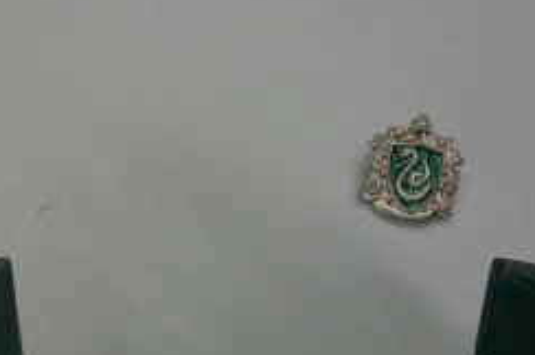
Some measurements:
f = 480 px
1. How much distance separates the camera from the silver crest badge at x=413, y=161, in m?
It's 0.165 m away.
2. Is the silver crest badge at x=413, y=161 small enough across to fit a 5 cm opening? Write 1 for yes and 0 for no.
1
